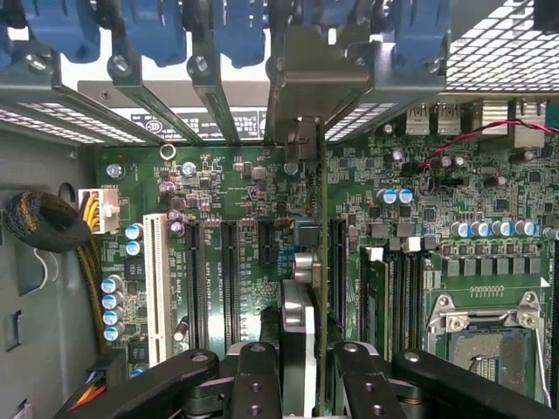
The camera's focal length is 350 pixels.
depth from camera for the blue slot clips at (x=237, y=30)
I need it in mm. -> The depth is 77 mm.
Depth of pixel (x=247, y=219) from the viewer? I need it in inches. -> I'd say 7.8 in.
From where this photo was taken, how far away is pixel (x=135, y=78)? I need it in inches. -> Looks like 3.5 in.
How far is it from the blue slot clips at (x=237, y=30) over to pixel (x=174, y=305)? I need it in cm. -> They're about 16.1 cm apart.
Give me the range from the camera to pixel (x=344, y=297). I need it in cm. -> Its depth is about 20.0 cm.
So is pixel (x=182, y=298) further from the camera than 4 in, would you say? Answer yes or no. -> yes
